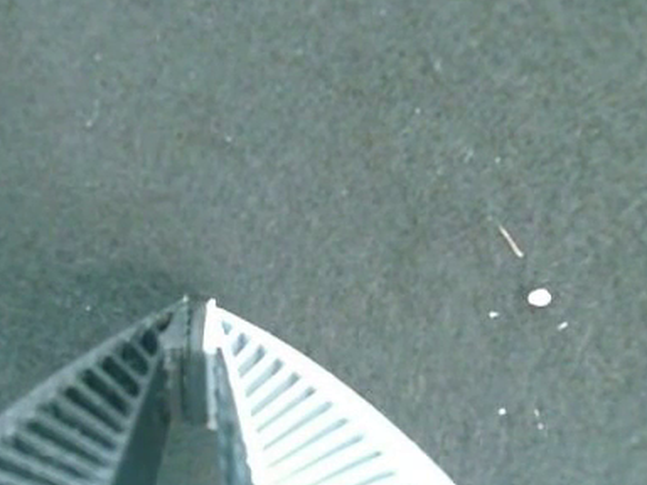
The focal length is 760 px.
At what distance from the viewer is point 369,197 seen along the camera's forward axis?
6.23 inches

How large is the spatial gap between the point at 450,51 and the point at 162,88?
0.061 metres

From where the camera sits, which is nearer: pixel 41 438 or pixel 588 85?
pixel 41 438

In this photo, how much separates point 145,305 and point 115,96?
0.045 m

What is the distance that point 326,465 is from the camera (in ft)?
0.313

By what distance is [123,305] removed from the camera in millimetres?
156

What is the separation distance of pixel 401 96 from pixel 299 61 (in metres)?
0.023

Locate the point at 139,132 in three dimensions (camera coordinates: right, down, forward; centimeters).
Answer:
(-3.9, -2.4, 16.0)

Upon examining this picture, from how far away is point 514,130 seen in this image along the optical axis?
0.522 ft

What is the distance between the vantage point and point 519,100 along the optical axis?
0.160 m

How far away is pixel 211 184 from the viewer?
0.159m

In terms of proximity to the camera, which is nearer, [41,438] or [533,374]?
[41,438]

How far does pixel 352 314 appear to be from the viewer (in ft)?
0.513

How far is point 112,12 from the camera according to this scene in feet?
0.531

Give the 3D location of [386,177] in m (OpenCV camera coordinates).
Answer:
(0.013, -0.013, 0.159)

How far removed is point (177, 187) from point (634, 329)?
96 millimetres

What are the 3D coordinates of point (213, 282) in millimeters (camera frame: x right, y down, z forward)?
(-23, 8, 157)

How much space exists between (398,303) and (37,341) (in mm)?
75

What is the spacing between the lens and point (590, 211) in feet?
0.518

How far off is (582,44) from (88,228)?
110mm
